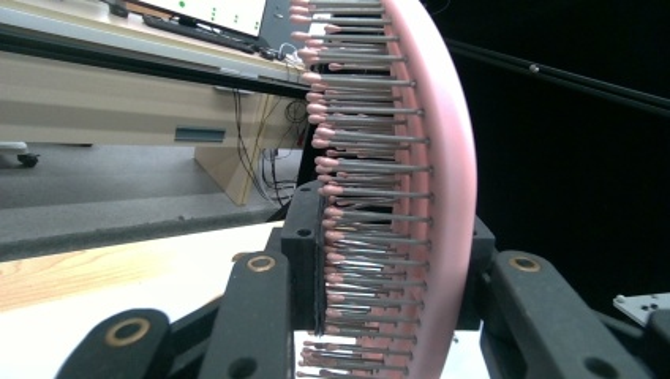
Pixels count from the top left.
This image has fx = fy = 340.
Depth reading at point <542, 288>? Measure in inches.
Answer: 2.5
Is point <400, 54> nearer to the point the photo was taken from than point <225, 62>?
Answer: Yes
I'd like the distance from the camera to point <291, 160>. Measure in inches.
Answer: 87.0
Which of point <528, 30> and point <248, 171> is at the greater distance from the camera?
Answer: point <248, 171>
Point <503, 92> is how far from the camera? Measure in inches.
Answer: 43.3
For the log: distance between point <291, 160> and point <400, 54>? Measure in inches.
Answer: 85.0
